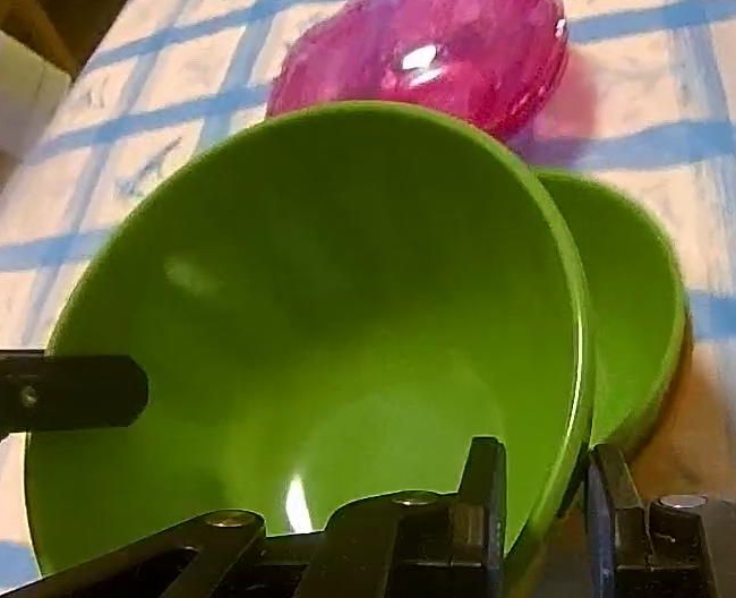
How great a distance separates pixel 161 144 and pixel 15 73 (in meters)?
0.637

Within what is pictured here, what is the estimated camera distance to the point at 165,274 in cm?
21.4

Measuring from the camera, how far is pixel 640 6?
1.688 ft

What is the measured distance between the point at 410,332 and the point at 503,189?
0.056 m

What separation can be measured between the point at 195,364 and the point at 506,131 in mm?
263

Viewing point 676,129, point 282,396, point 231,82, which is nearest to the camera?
point 282,396

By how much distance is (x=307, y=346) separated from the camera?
22.3 cm

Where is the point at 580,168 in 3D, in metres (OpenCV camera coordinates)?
(0.115, -0.071, 0.448)

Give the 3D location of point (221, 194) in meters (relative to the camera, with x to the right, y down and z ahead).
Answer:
(-0.037, -0.026, 0.209)

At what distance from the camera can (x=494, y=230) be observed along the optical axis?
7.09 inches

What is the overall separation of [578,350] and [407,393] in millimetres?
80

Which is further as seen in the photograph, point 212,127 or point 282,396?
point 212,127

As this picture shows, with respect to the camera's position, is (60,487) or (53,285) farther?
(53,285)

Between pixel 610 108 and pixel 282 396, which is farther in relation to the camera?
pixel 610 108

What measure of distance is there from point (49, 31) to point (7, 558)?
155.5 centimetres

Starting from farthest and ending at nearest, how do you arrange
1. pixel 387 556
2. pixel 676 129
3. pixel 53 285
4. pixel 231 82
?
pixel 231 82
pixel 53 285
pixel 676 129
pixel 387 556

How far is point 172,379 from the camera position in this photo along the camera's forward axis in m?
0.217

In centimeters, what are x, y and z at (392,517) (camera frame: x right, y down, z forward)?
(0.2, 2.5, 9.7)

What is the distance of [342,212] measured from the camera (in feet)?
0.678

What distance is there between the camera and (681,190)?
412 millimetres

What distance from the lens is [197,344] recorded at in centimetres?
21.9

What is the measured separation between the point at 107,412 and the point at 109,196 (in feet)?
1.493

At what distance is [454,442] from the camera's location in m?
0.198
